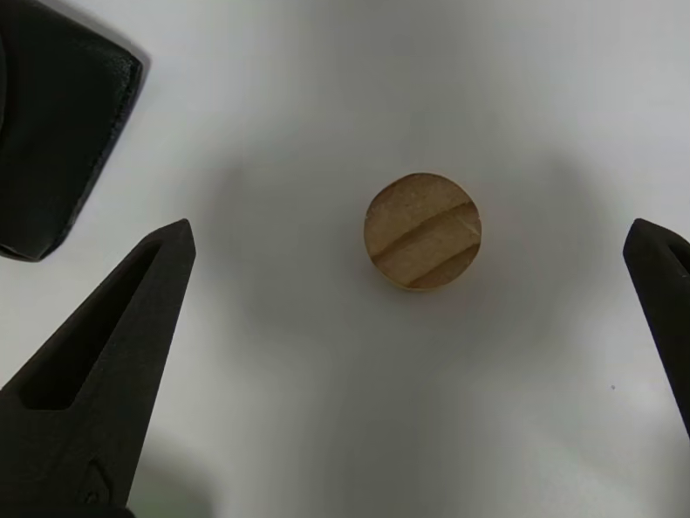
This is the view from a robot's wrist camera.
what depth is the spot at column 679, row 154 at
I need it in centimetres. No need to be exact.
18

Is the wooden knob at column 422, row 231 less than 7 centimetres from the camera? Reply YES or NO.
NO

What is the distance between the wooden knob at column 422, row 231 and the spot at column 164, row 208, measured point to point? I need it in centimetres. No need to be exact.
9

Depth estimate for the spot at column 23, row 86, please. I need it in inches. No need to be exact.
7

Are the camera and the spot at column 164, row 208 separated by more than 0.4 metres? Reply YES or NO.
NO

